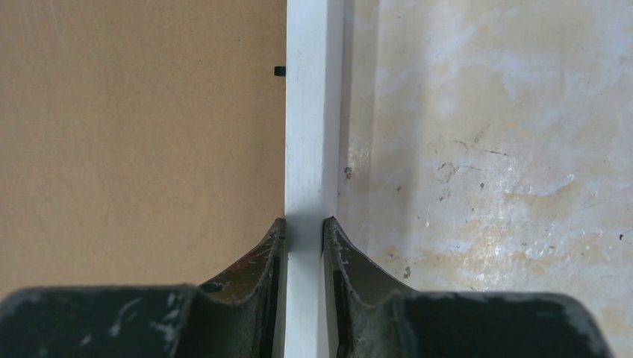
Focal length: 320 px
point x=476, y=104 range from camera	137 millimeters
point x=380, y=29 depth value	143 millimeters
estimated 3D distance, point x=476, y=104 to point x=389, y=250	77 millimeters
Euclidean distance point x=4, y=262 to point x=380, y=29	286 millimeters
farther item, point x=178, y=265 vs point x=313, y=330	point x=178, y=265
point x=405, y=43 z-depth	141 millimeters
